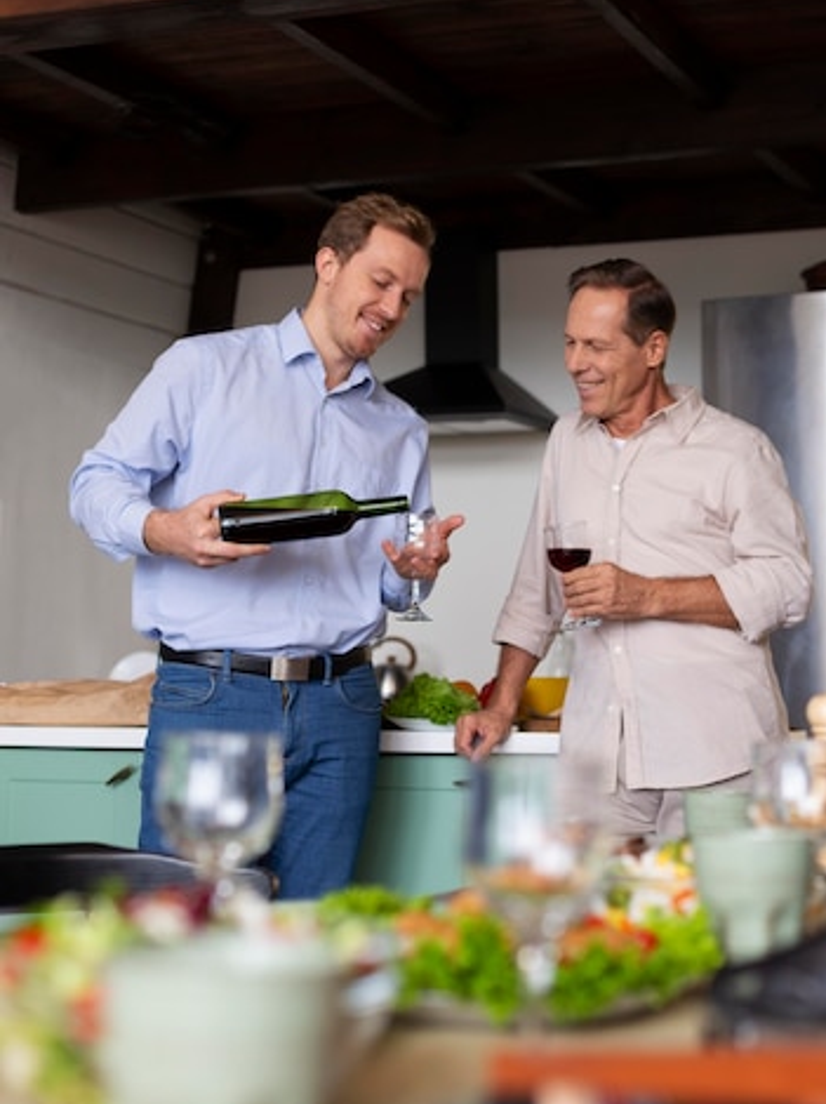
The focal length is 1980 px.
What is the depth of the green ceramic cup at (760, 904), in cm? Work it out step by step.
Endpoints: (749, 827), (749, 962)
True span ≈ 9.7 cm
Span in pixels = 962 - 827 = 135 px
Depth = focal length * true span / span in pixels = 1980 * 9.7 / 135 = 142.3 cm
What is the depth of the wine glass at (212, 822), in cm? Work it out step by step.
Endpoints: (212, 731), (212, 914)
True span ≈ 11.1 cm
Span in pixels = 914 - 731 = 183 px
Depth = focal length * true span / span in pixels = 1980 * 11.1 / 183 = 120.1 cm
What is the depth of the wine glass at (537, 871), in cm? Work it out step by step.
Endpoints: (539, 757), (532, 1020)
True span ≈ 14.4 cm
Span in pixels = sqrt((539 - 532)^2 + (1020 - 757)^2) = 263 px
Depth = focal length * true span / span in pixels = 1980 * 14.4 / 263 = 108.4 cm
